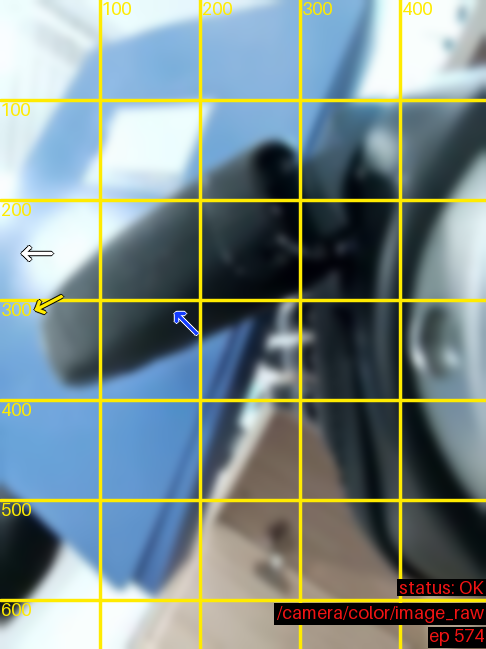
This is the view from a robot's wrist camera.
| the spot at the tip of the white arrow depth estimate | 9 inches |
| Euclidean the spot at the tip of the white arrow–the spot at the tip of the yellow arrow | 2 inches |
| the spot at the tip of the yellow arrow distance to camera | 7 inches |
